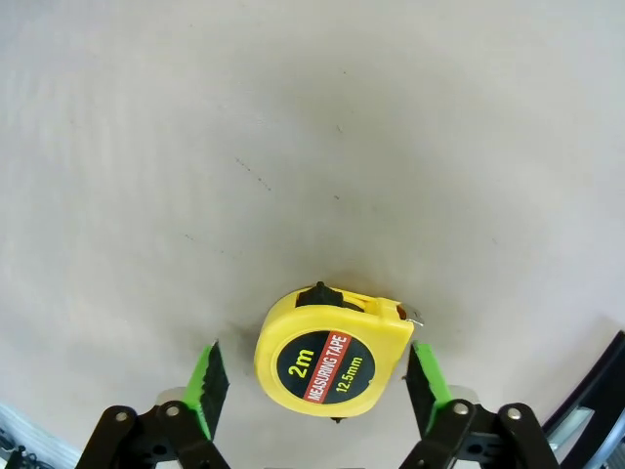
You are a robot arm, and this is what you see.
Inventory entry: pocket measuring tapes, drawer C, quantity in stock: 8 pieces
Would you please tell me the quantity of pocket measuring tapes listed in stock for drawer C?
The listed quantity in stock is 8 pieces.

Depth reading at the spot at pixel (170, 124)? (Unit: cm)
12.1 cm

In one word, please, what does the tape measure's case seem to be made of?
Plastic

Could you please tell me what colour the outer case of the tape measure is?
The outer case of the tape measure is yellow.

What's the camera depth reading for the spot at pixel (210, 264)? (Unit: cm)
14.2 cm

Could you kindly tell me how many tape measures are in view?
There is one tape measure in view.

